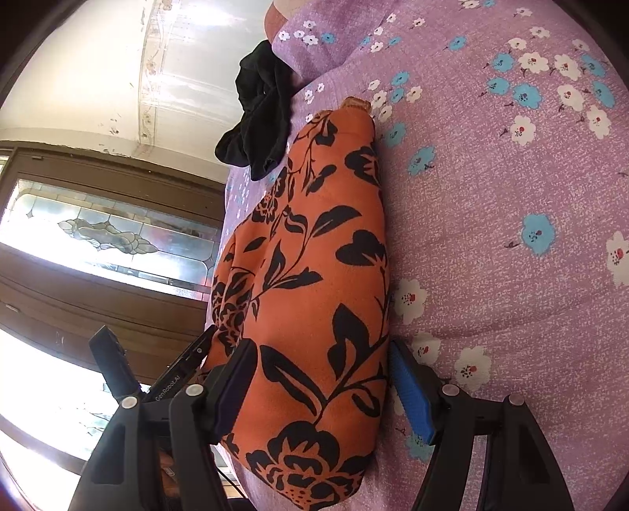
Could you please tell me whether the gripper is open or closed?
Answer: Open
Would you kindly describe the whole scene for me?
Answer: A folded orange cloth with a dark floral pattern lies on a purple fabric surface printed with white and blue flowers, with a bunched black cloth nearby. Black gripper fingers reach in from the bottom of the photo. The view is tilted, and a brown frame with decorative glass panels and a pale wall can be seen on the left.
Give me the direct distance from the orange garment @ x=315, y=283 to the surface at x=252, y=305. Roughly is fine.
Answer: 0.06 m
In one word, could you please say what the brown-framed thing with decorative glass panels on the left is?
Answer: Door
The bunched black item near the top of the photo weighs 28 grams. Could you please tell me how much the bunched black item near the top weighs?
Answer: 28 grams
